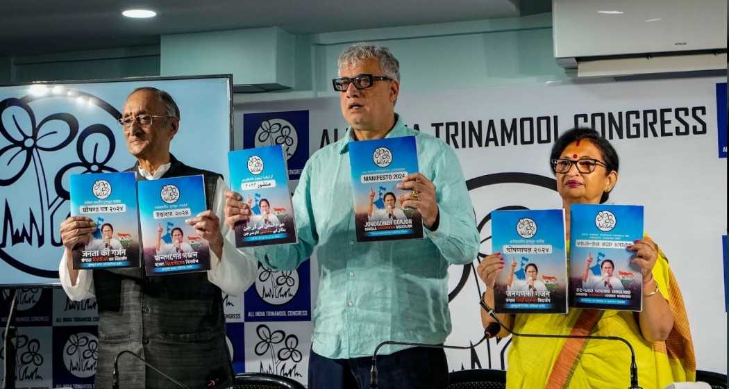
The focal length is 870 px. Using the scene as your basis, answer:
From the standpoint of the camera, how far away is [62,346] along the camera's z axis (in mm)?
4902

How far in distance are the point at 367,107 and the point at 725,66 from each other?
90.6 inches

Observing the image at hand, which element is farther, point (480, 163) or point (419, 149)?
point (480, 163)

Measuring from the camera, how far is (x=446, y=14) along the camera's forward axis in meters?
4.40

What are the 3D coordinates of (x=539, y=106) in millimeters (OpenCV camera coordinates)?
(884, -445, 4383)

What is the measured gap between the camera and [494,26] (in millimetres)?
4531

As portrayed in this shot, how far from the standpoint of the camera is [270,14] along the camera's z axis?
14.2 ft

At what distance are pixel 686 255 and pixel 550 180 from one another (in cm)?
73

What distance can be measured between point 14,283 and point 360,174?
224 cm

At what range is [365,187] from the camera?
233 centimetres

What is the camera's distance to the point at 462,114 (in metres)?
4.49

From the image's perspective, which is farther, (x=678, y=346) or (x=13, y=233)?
(x=13, y=233)

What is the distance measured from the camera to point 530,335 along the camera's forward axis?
7.16 ft

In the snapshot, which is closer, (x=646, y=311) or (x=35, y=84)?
(x=646, y=311)

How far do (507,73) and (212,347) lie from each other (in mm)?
2451

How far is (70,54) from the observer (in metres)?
5.21

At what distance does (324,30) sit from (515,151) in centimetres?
124

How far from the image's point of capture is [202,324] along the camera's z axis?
2.68m

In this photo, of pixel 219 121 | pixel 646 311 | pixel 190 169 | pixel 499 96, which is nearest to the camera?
pixel 646 311

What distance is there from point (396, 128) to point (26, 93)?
2151mm

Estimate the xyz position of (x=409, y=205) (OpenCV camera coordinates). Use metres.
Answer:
(0.12, 0.03, 2.28)

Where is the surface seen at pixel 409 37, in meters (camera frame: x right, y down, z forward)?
(0.24, -0.84, 4.64)

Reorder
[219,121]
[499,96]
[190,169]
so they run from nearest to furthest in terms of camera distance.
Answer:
1. [190,169]
2. [219,121]
3. [499,96]
